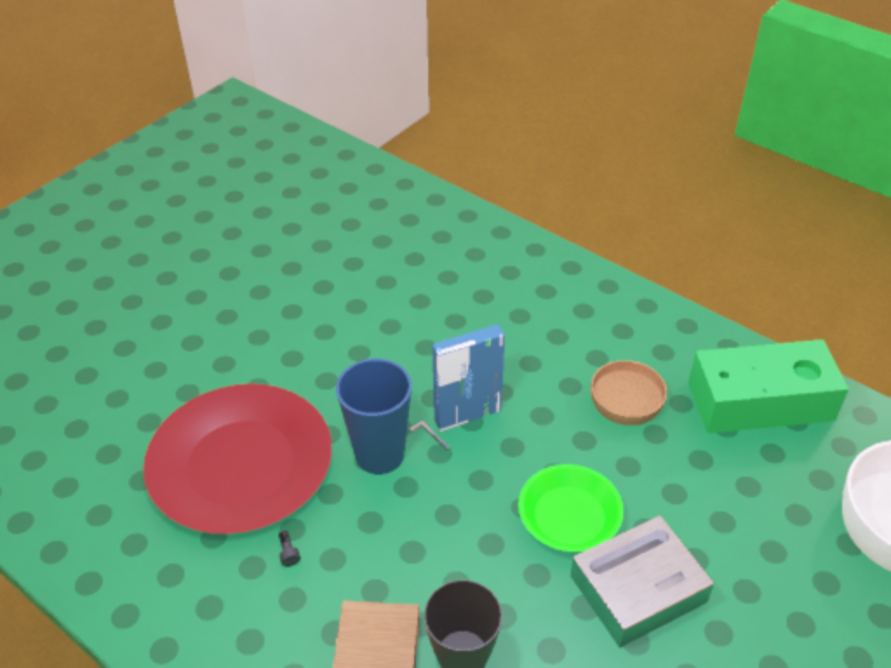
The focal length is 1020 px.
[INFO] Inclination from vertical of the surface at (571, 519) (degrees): 90
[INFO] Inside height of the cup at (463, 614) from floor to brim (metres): 0.070
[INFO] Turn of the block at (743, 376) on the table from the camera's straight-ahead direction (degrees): 84
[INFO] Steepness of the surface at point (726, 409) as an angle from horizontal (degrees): 89
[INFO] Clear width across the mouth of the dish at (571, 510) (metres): 0.091
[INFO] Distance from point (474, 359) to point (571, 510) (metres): 0.178
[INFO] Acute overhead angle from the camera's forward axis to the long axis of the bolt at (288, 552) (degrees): 19
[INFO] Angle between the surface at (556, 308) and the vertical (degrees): 90
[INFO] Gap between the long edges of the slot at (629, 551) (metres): 0.015
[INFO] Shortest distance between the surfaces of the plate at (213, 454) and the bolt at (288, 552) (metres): 0.011
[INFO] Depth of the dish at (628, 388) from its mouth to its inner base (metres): 0.014
